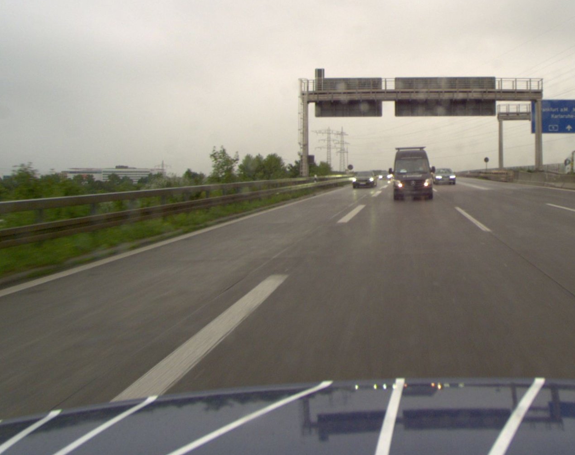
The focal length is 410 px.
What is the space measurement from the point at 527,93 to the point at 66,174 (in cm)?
3266

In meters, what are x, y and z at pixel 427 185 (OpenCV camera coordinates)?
(7.33, -2.11, 20.65)

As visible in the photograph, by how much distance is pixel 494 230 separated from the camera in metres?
9.52

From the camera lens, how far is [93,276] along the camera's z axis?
8277 millimetres

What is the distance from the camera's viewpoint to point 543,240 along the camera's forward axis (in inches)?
310

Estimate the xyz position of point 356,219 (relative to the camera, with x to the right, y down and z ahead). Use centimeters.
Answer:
(233, -24, 1366)

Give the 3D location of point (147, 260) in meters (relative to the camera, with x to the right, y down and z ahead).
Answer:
(-2.57, 0.60, 9.36)

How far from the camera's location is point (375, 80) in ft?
115

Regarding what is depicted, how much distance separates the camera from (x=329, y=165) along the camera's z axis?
54711 millimetres

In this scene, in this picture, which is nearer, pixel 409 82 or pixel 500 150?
pixel 409 82

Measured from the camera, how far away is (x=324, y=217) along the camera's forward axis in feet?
49.0

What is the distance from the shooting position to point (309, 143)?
35845mm

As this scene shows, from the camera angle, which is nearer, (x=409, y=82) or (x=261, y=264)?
(x=261, y=264)

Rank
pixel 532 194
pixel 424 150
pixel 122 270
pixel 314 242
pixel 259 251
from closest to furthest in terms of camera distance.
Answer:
pixel 122 270 < pixel 259 251 < pixel 314 242 < pixel 532 194 < pixel 424 150

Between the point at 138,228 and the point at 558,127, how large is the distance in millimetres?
47227

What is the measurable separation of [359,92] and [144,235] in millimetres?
27272

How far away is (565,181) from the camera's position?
22.7m

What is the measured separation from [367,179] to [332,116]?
6.59 m

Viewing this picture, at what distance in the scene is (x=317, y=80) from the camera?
36.4 metres

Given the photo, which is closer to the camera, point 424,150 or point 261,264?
point 261,264

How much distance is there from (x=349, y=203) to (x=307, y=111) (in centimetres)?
1828

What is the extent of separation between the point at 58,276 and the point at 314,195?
19.8 meters

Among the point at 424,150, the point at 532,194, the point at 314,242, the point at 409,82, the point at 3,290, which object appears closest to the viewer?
the point at 3,290
